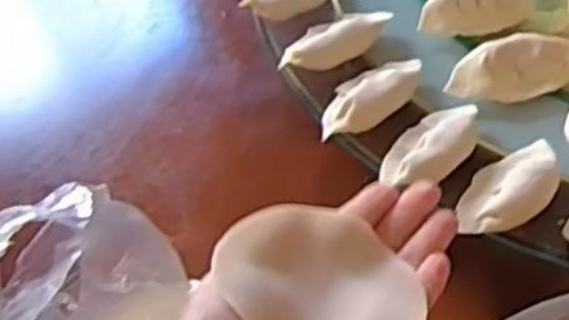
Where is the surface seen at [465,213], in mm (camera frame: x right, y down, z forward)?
(94, 28, 421)

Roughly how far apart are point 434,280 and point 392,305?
29 millimetres

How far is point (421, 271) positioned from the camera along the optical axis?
0.331m

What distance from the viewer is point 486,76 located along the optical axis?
47.3cm

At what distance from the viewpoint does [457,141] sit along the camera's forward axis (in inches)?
17.17

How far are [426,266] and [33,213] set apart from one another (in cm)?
16.5

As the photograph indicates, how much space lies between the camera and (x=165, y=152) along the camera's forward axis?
55.6cm

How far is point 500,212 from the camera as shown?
0.407 m

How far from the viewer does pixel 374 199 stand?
0.354 m

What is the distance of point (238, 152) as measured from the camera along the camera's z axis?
55.1 cm

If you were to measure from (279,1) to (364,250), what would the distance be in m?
0.252

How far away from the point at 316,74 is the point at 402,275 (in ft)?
0.706

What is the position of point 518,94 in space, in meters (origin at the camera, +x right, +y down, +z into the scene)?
(0.135, -0.038, 0.469)

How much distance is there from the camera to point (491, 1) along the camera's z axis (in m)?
0.507

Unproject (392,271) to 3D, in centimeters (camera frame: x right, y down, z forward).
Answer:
(4.3, 4.4, 32.8)

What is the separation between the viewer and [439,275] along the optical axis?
33.0 centimetres

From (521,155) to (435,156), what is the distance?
0.046 metres
